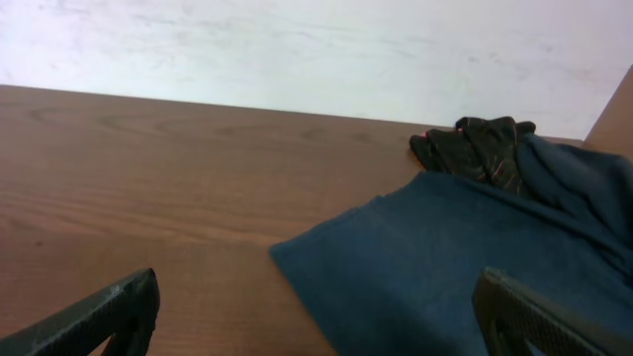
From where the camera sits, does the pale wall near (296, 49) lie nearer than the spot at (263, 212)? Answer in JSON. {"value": false}
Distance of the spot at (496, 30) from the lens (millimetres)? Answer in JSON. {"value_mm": 519}
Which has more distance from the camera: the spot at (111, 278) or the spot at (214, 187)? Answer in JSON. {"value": "spot at (214, 187)"}
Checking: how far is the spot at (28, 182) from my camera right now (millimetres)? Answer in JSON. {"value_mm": 366}
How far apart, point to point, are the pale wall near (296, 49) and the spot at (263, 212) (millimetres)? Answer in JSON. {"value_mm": 310}
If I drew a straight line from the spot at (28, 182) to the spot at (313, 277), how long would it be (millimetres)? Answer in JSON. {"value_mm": 346}
